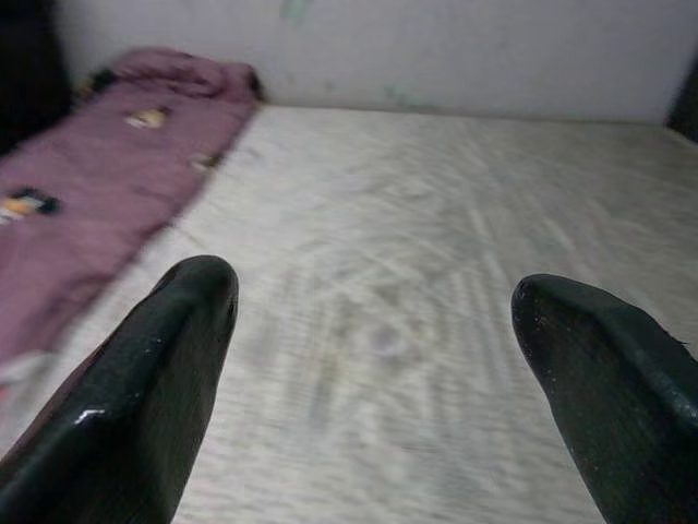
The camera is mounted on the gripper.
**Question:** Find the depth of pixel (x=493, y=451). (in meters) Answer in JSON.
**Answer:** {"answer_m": 0.465}

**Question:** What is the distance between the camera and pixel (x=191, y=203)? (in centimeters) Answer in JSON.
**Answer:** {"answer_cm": 87.4}

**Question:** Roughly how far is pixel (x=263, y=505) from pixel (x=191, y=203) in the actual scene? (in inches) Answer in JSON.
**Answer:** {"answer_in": 24.4}

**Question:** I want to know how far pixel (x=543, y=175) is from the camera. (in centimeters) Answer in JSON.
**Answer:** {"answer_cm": 104.5}

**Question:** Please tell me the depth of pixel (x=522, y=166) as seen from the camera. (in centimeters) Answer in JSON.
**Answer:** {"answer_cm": 108.3}

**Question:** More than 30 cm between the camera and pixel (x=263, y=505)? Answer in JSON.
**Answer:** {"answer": true}

